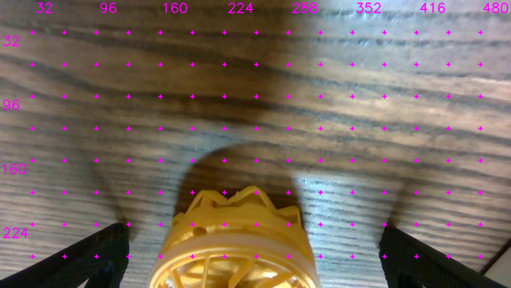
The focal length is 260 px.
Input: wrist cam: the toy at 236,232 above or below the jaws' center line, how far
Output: 2.1 centimeters up in the tool frame.
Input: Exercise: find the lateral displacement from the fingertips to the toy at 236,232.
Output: Close to 0.5 centimeters to the left.
